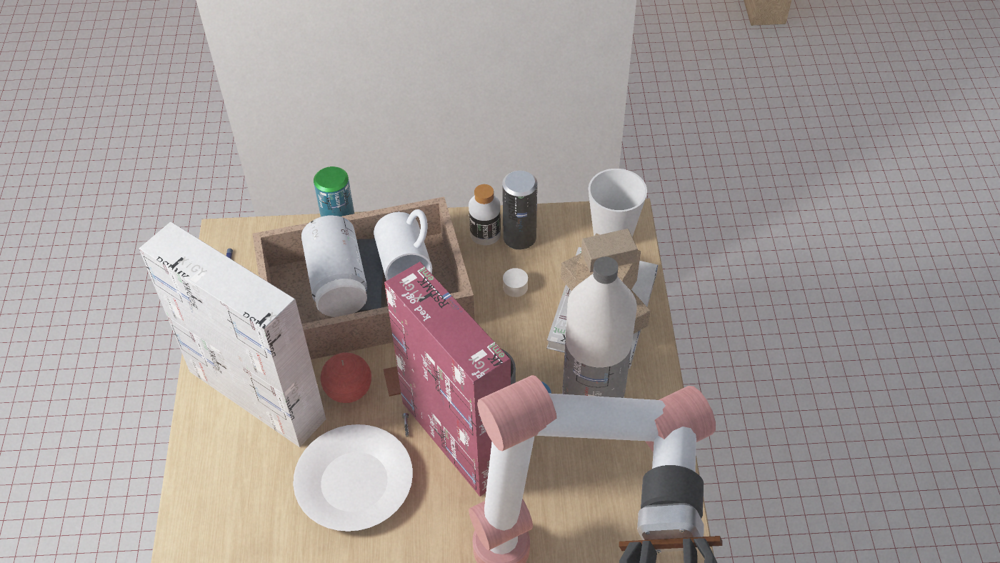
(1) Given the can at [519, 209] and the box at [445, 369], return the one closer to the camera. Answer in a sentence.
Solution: The box sits closer.
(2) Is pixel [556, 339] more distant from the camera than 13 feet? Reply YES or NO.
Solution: NO
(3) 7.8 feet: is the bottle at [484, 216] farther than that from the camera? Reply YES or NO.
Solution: NO
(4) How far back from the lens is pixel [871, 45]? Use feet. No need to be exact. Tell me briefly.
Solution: About 11 feet from the camera.
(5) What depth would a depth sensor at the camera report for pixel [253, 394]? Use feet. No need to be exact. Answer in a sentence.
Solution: I'd say 5 feet.
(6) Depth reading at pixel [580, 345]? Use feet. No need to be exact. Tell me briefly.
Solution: About 5 feet.
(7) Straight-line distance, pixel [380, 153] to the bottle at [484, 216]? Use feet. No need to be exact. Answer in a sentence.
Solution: It comes to 2 feet.
